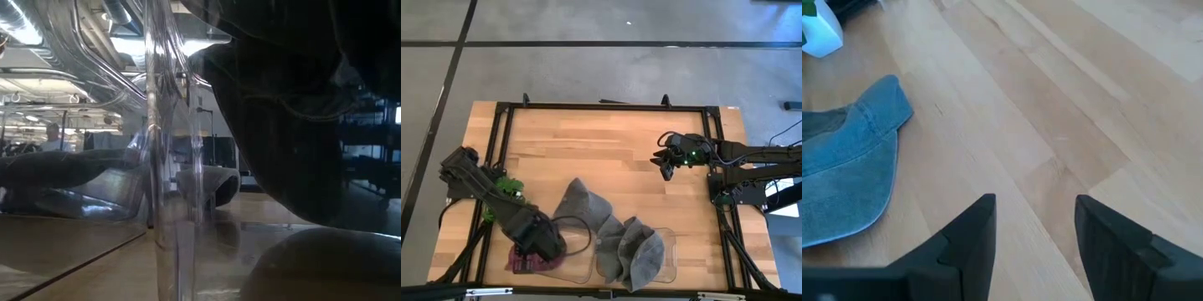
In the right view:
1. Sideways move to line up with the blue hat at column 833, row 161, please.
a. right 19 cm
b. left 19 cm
b. left 19 cm
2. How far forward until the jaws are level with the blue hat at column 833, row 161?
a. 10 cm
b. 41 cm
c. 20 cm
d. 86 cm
c. 20 cm
